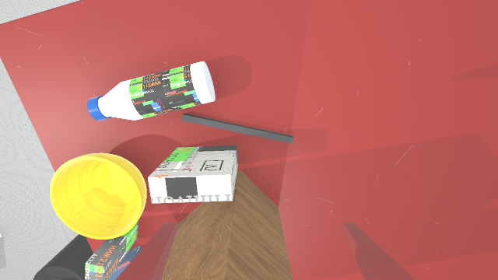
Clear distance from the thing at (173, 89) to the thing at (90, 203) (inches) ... 1.7
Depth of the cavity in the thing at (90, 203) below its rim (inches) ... 2.1
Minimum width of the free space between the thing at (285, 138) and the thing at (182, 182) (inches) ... 0.8
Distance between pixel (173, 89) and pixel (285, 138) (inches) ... 6.3
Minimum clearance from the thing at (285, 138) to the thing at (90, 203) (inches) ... 3.4
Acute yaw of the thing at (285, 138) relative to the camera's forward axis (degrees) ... 81
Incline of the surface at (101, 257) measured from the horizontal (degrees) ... 90
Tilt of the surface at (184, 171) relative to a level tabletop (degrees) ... 90
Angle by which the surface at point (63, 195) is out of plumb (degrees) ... 10
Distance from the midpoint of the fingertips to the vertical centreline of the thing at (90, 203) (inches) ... 8.6
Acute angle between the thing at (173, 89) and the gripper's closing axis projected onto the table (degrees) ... 14
